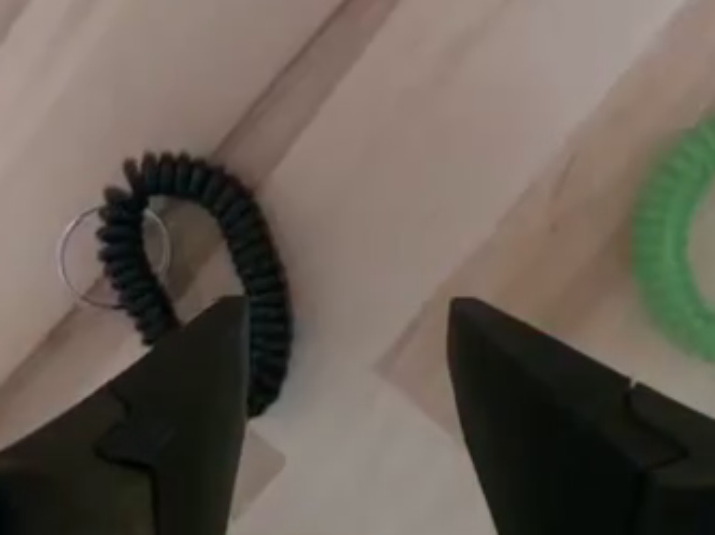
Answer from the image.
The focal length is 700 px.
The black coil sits 60 millimeters from the gripper's fingertips.
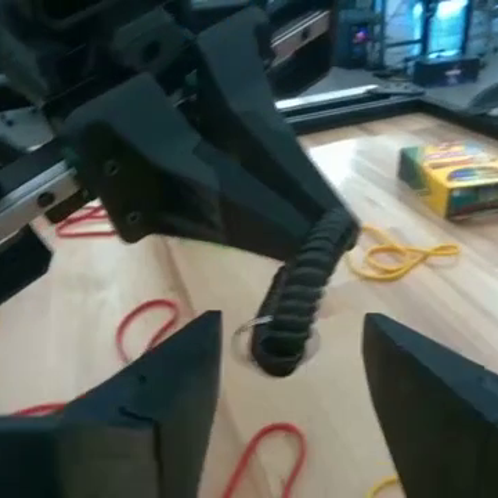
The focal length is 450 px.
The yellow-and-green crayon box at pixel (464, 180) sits 308 millimeters from the gripper's fingertips.
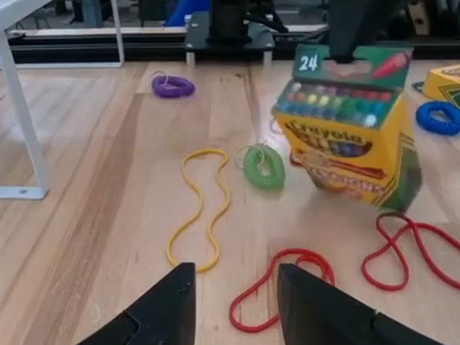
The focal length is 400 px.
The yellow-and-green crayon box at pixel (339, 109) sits 152 millimeters from the gripper's fingertips.
